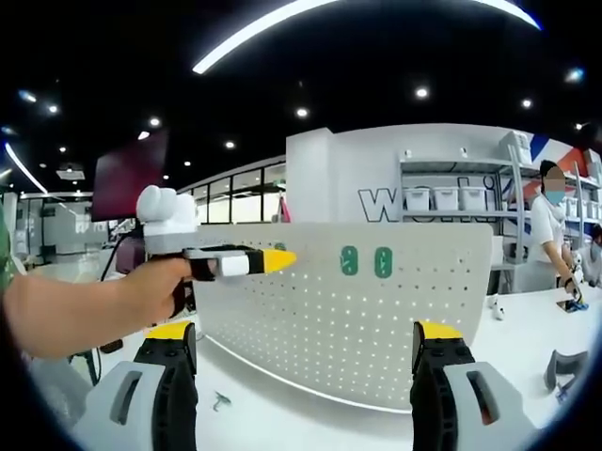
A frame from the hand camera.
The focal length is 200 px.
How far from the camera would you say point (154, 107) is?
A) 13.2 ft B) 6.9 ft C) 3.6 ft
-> B
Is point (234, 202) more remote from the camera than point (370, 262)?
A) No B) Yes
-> B
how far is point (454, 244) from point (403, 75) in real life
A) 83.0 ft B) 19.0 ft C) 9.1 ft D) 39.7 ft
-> C
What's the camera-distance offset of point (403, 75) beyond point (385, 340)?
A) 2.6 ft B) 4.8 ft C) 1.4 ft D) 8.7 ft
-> B
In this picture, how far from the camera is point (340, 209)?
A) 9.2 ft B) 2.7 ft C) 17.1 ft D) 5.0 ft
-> A
